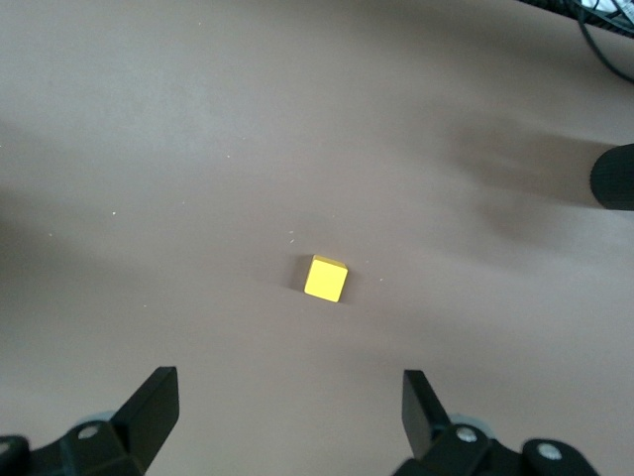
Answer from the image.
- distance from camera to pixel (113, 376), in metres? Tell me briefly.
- From where the picture was taken, pixel (113, 376) is about 0.596 m away.
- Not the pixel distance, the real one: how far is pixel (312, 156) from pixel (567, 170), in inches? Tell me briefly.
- The vector from pixel (312, 156) to pixel (567, 170) has a length of 15.1 in.
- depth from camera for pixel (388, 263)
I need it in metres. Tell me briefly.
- The depth of pixel (388, 263) is 0.583 m.
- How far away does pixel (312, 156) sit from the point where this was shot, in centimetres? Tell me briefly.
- Pixel (312, 156) has a depth from the camera of 56.4 cm.
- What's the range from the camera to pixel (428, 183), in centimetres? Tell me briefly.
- Pixel (428, 183) lies at roughly 57.1 cm from the camera.
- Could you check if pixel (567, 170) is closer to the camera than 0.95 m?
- Yes.
